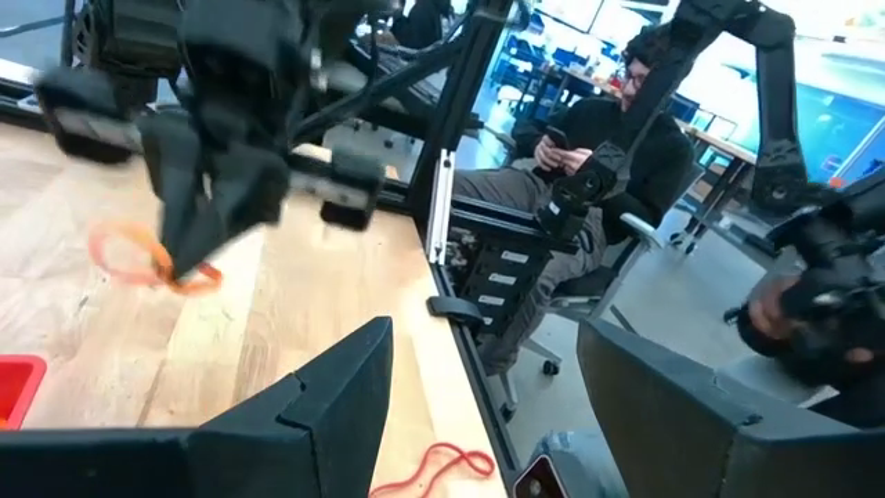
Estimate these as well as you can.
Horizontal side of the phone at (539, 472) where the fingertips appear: left
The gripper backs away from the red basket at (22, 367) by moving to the right.
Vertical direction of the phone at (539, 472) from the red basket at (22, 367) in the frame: down
